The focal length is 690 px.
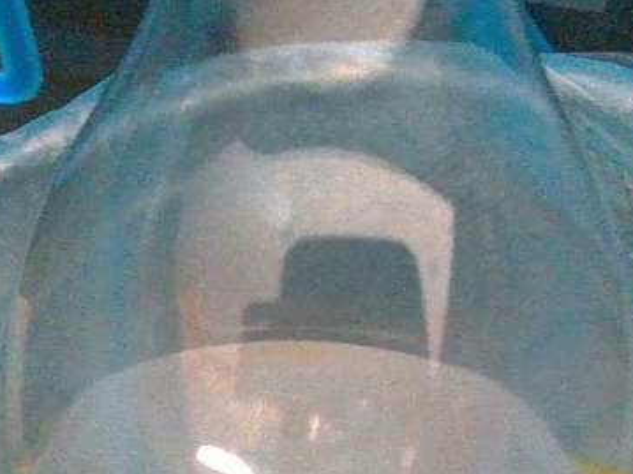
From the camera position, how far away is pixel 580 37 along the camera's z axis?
257mm

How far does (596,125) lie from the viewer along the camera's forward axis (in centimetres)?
15.0

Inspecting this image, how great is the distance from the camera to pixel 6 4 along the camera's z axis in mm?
266

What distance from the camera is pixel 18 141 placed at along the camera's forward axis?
118 mm

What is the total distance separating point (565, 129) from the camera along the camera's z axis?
0.490 feet

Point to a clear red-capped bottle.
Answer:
(320, 330)

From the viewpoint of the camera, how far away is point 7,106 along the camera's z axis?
0.311m
